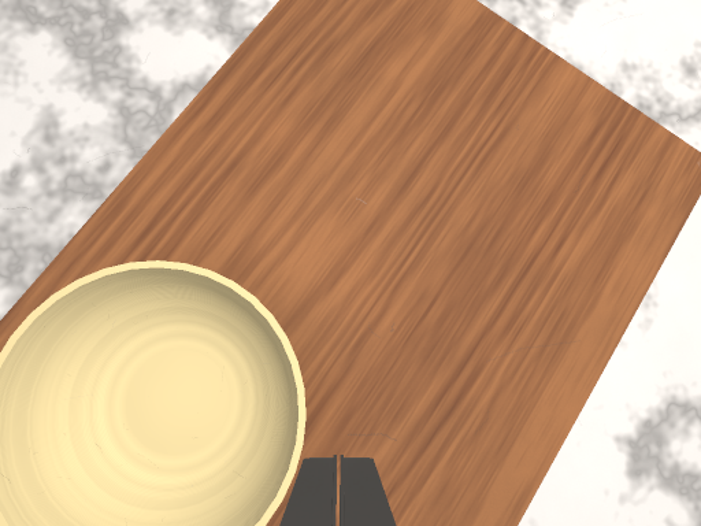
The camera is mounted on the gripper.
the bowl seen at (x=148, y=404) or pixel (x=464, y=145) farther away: Pixel (x=464, y=145).
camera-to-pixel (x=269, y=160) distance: 23.0 cm.
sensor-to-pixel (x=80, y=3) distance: 23.6 cm.
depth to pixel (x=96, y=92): 22.9 cm.
